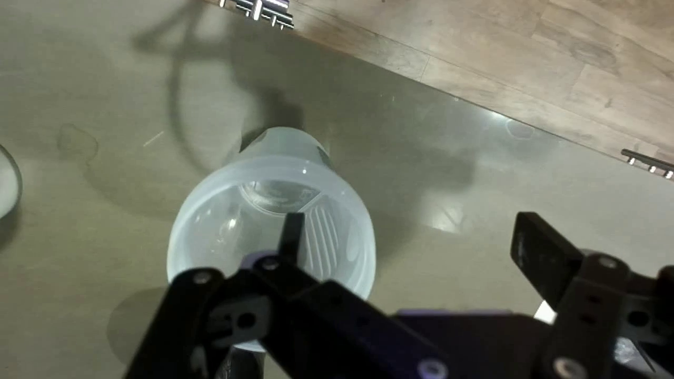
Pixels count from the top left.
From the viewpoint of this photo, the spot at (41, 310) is 309 mm away.
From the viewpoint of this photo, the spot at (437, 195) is 320 mm away.
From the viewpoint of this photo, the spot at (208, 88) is 271 mm away.
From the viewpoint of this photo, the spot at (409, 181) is 313 mm away.
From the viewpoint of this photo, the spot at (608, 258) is 117 mm away.
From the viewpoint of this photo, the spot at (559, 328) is 80 mm away.
